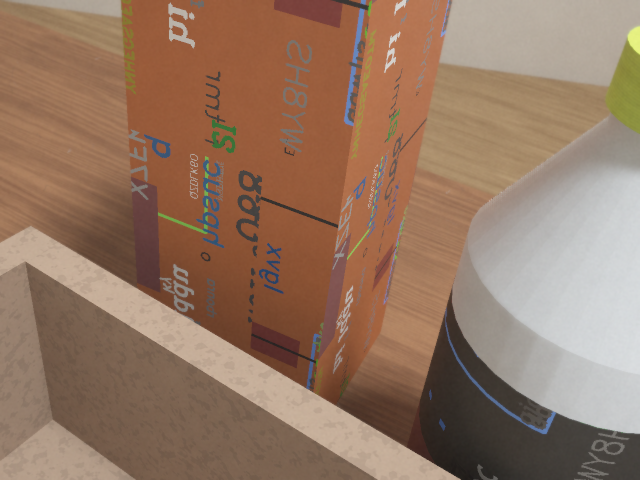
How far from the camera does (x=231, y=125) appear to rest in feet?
0.652

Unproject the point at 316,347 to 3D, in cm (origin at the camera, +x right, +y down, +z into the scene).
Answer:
(-0.1, 3.3, 23.0)

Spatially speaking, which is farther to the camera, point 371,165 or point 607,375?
point 371,165

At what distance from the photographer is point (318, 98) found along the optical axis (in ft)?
0.599

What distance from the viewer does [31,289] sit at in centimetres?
22.4

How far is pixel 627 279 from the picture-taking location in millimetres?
145

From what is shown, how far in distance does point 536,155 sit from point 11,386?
194.5 centimetres

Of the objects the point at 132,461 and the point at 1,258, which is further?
the point at 132,461

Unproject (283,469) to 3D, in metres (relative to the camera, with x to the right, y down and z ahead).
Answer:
(-0.009, 0.059, 0.193)

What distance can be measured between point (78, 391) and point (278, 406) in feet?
0.282

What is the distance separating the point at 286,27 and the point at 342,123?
0.026 m

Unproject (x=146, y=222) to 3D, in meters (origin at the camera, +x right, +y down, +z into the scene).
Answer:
(-0.054, -0.005, 0.234)

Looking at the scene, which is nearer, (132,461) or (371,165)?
(371,165)

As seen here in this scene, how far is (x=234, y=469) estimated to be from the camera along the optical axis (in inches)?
8.15

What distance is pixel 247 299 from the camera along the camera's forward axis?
232 millimetres

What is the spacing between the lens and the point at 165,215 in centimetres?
22.8

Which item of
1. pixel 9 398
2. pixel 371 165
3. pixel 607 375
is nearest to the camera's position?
pixel 607 375

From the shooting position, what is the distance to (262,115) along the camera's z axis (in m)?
0.193

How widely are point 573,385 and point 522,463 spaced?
1.12 inches

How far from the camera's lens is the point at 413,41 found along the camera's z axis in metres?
0.206

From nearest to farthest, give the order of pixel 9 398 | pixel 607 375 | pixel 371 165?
pixel 607 375
pixel 371 165
pixel 9 398

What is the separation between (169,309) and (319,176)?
0.057 meters

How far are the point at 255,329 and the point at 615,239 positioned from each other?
0.124 meters
